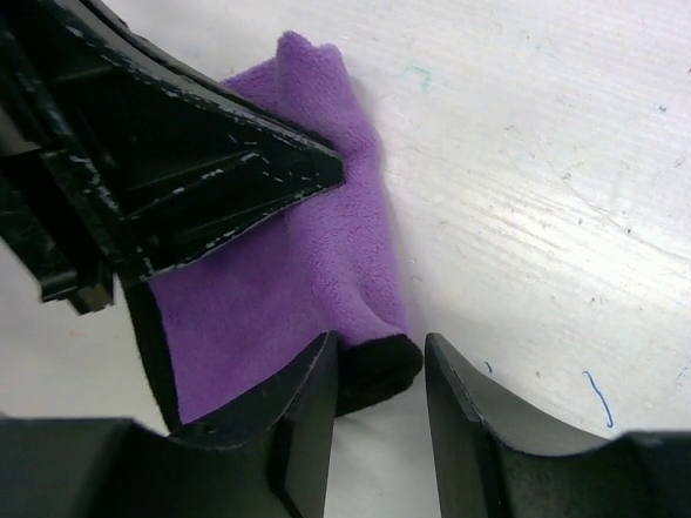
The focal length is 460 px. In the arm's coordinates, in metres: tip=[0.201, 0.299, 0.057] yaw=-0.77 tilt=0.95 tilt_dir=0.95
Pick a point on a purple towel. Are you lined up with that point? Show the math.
Purple towel: at (311, 273)
Going straight down, the gripper lands at: (387, 343)
Offset right in the image ~ -0.031 m
Offset up in the image ~ 0.025 m
Image right, in the arm's axes = (cos(yaw), sin(yaw)) = (cos(-0.77), sin(-0.77)) = (0.718, -0.696)
Image up, in the arm's axes = (-sin(yaw), cos(yaw)) = (0.696, 0.718)
Move = offset right * image right + offset up * image up = -0.031 * (0.718, -0.696) + 0.025 * (0.696, 0.718) = (-0.005, 0.040) m
Goal = tip + move = (0.201, 0.299) + (-0.005, 0.040) = (0.196, 0.339) m
Length of the move = sqrt((-0.005)**2 + 0.040**2) = 0.040 m
Lined up (within 0.02 m)? 0.040 >= 0.02, so no
